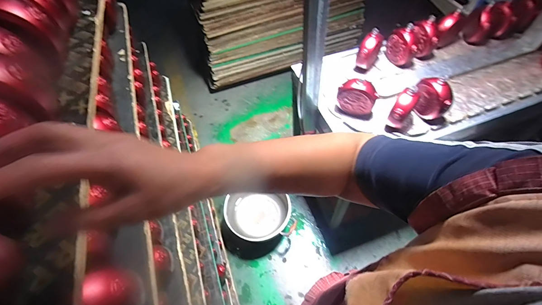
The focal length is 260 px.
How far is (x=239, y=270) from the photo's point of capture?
129.1cm

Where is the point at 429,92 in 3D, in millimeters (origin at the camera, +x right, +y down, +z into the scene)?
(527, -200, 864)

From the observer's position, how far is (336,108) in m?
0.965

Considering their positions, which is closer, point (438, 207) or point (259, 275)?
point (438, 207)

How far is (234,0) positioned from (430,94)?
118.3cm

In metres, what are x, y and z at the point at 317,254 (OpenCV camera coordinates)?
(0.236, 0.522, 1.319)

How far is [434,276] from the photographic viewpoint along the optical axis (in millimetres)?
186

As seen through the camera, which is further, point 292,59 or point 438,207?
point 292,59

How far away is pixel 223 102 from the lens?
6.419ft

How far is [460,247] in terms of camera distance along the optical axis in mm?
199

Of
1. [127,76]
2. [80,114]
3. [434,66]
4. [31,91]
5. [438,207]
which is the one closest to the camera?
[438,207]

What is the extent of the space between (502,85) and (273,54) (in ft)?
4.356

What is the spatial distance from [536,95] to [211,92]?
70.57 inches

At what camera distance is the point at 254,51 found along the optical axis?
1.812 m

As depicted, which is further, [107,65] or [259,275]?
[259,275]

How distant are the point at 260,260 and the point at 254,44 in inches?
53.86

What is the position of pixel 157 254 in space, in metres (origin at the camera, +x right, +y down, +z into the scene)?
(-0.224, 0.201, 0.512)

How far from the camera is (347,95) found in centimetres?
89.1

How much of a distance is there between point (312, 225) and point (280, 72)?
1245 millimetres

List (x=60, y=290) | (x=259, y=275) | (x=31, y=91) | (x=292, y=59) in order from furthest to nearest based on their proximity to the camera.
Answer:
(x=292, y=59)
(x=259, y=275)
(x=31, y=91)
(x=60, y=290)

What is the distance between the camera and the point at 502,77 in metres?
1.030

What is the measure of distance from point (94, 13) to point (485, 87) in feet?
4.279

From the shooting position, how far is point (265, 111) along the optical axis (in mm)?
1883
